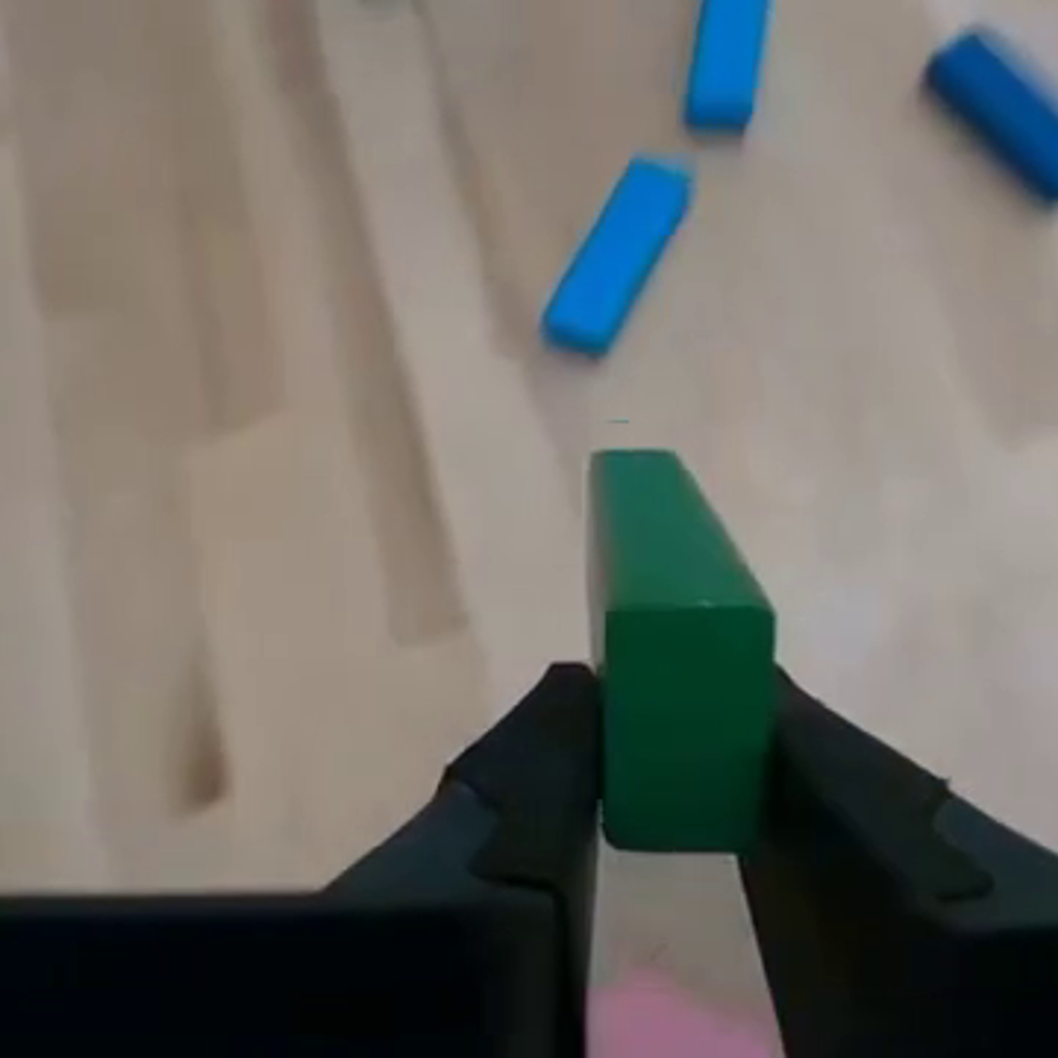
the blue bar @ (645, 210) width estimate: 0.026 m.
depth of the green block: 0.085 m.
